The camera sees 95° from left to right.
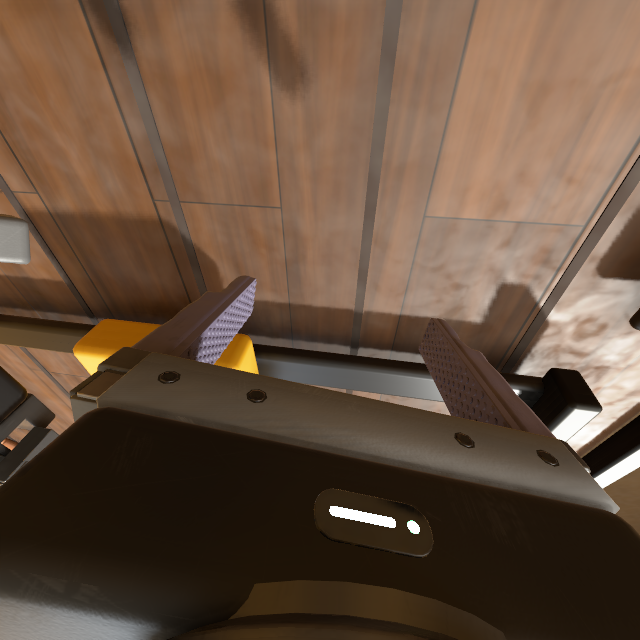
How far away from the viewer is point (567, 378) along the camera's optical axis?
11.43 inches

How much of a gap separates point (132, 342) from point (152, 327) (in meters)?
0.025

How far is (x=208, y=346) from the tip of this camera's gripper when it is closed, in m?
0.090

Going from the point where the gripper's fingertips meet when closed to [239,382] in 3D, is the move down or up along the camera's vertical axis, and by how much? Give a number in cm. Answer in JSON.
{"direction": "down", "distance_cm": 1.9}

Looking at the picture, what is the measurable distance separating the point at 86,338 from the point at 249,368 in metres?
0.172

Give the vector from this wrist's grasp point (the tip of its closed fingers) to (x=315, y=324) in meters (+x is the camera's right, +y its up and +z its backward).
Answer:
(-0.018, -0.009, -0.176)

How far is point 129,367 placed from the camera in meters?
0.081

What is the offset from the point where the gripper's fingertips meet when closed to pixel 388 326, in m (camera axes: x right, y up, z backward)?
(0.069, -0.011, -0.159)

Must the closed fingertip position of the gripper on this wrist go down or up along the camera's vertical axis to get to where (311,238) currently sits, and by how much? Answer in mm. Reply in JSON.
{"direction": "up", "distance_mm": 77}

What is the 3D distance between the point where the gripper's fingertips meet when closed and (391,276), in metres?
0.137

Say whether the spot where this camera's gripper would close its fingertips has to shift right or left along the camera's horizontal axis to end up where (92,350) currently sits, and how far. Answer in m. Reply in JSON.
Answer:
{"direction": "left", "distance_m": 0.243}

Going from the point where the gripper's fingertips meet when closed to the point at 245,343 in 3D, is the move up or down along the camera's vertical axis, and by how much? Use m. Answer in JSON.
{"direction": "down", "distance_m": 0.028}

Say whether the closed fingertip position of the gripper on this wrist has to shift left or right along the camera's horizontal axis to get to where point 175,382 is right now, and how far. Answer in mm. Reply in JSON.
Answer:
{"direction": "left", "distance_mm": 46}

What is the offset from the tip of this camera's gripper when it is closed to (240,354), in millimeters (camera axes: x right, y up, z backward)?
(-93, -38, -106)

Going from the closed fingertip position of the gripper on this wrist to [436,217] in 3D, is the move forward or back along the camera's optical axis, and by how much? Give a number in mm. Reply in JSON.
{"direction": "forward", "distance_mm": 70}

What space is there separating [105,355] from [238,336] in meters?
0.132

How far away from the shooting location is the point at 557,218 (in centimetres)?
24.1

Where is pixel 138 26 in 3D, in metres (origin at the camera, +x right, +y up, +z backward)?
(-0.127, 0.205, -0.203)

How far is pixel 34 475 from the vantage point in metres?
0.042

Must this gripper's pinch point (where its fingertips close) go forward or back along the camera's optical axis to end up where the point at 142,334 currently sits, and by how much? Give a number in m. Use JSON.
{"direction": "forward", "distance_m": 0.123}
